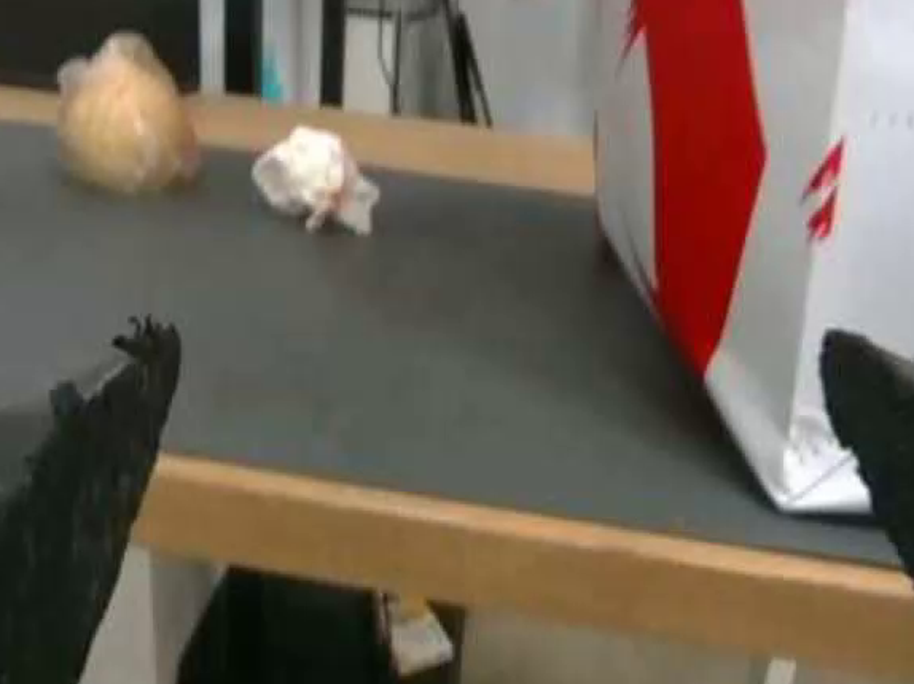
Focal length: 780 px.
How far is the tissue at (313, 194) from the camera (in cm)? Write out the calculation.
True size ≈ 5.0 cm
Opposite edges: (288, 215), (356, 161)
Size in pixels = sqrt((356 - 288)^2 + (215 - 161)^2) = 87 px
Distance from the camera = focal length * true size / size in pixels = 780 * 5.0 / 87 = 44.8 cm
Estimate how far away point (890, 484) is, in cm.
10.7
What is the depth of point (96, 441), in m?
0.10
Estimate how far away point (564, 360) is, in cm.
33.4
